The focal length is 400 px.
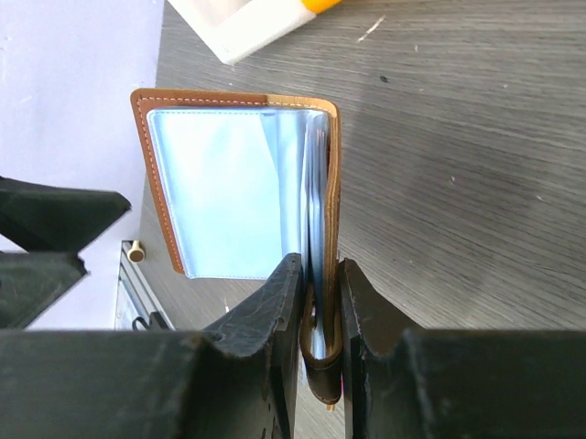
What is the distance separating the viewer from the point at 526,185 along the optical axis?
6.64 inches

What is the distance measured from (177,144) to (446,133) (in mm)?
133

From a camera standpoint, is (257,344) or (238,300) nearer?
(257,344)

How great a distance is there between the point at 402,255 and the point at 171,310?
1.322ft

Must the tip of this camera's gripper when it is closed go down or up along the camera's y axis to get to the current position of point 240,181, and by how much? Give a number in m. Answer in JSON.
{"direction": "up", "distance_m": 0.034}

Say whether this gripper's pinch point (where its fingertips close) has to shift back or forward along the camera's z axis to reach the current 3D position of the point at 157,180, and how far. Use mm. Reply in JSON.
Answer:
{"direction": "forward", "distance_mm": 34}

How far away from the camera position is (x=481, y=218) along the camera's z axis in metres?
0.186

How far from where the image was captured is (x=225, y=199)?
0.596 ft

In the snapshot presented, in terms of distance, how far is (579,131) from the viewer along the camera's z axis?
0.495ft

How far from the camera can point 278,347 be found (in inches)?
2.84

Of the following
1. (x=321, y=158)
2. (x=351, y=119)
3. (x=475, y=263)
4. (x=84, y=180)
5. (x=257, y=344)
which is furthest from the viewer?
(x=84, y=180)

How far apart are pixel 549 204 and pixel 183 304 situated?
1.446 ft

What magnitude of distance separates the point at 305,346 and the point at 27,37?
2.056ft

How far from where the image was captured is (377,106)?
24.1 cm

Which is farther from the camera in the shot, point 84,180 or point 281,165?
point 84,180

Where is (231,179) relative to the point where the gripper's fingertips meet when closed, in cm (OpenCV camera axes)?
(-3.7, -3.5, 2.6)

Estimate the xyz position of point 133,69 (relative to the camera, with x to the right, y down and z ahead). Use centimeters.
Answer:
(-24.4, -23.1, 62.9)

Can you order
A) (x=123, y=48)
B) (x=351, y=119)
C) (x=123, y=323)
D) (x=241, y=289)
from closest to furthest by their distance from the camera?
(x=351, y=119)
(x=241, y=289)
(x=123, y=48)
(x=123, y=323)

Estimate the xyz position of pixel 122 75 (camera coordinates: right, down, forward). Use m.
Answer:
(-0.258, -0.220, 0.626)

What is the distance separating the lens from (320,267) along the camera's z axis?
11.8cm

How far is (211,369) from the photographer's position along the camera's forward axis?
0.041 meters

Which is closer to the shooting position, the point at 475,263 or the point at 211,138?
the point at 211,138

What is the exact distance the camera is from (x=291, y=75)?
315 mm

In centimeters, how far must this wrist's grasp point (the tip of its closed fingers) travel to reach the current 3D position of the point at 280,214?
4.0

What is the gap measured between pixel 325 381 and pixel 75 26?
25.06 inches

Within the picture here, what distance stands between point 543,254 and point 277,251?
0.120m

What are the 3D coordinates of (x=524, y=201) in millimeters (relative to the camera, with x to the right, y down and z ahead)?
(104, -8, 169)
